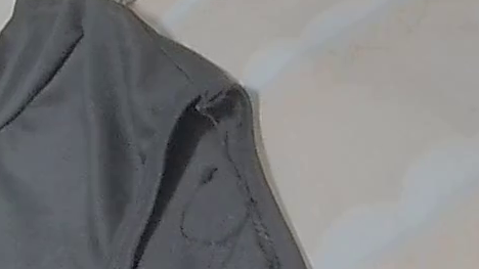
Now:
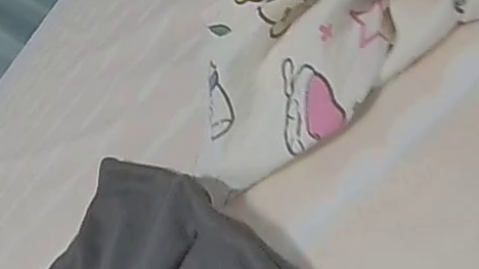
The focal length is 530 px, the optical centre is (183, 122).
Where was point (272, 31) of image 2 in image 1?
out of view
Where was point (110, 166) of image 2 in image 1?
out of view
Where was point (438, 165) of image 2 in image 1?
out of view
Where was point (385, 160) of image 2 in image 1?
out of view
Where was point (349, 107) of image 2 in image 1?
out of view
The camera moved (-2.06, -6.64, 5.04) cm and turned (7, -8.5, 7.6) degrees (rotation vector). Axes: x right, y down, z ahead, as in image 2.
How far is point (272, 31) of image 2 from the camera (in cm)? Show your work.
In image 1: out of view, so can't triangulate
Depth by eye ≈ 24.6 cm
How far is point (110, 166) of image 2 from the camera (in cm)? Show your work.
In image 1: out of view, so can't triangulate
Depth by eye ≈ 38.4 cm
